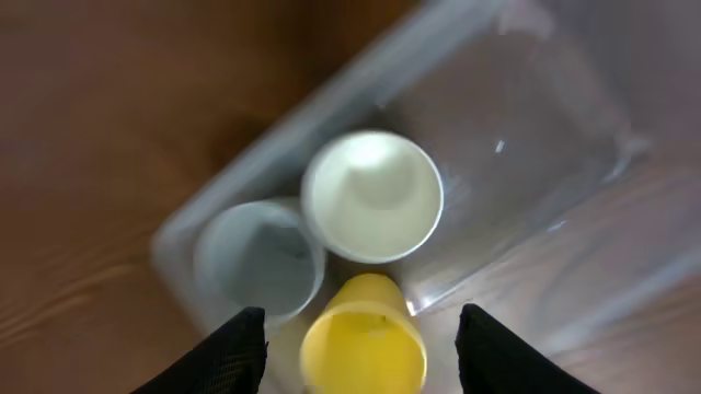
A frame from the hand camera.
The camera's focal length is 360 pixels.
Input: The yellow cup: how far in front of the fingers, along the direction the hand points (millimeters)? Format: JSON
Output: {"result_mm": 103}
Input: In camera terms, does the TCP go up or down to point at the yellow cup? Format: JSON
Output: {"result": "down"}
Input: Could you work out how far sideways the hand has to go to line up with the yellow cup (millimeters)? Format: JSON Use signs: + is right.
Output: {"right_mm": 8}
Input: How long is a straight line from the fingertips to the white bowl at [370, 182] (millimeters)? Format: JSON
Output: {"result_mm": 115}
